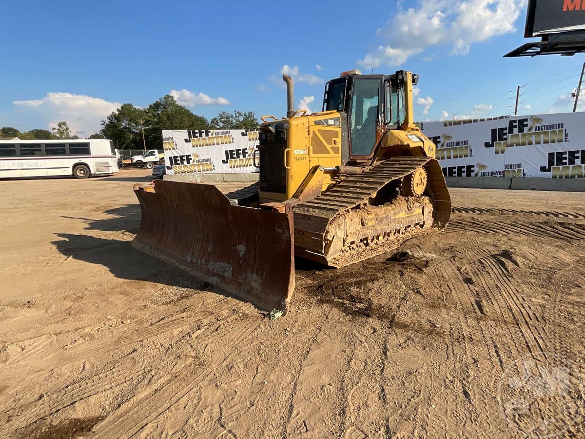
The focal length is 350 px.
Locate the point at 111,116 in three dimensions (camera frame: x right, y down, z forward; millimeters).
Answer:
(-28604, -16208, 54531)

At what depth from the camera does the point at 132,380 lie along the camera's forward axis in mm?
2672

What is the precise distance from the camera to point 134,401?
2.46 metres

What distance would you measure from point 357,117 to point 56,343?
5.35 metres

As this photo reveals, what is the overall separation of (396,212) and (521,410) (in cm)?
402

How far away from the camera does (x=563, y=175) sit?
13664 millimetres

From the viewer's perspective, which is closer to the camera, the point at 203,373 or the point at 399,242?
the point at 203,373

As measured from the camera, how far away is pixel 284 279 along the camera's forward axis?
12.5 ft

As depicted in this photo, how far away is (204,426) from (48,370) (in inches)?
60.9

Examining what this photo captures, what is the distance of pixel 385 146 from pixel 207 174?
1476 cm

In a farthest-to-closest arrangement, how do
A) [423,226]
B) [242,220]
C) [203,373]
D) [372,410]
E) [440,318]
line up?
[423,226], [242,220], [440,318], [203,373], [372,410]

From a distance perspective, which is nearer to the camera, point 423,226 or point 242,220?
point 242,220

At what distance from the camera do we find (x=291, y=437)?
210 cm

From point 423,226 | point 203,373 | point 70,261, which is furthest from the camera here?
point 423,226

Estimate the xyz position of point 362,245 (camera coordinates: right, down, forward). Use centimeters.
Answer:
(110, 40, 542)

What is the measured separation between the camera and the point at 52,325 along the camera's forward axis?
354 cm

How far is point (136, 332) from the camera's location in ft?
11.1

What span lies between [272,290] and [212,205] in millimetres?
1539

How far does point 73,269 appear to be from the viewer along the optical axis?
525cm

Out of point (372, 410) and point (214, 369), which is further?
point (214, 369)

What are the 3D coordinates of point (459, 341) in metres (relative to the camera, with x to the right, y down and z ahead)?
(1.49, 1.09, 3.08)

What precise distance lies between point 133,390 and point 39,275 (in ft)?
11.7

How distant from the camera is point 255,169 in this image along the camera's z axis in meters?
20.9
